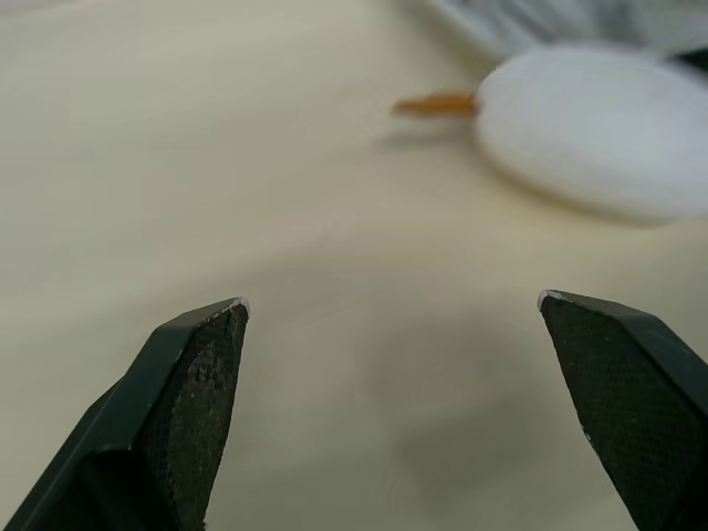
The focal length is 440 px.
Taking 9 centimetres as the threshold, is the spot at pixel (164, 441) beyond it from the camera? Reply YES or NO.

NO

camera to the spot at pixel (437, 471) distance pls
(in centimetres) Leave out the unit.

9.4

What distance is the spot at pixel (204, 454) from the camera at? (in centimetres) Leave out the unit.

7.2

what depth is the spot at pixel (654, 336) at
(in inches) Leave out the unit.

2.7

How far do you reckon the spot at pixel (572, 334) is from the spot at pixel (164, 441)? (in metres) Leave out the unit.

0.078

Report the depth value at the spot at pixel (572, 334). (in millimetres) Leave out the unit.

89

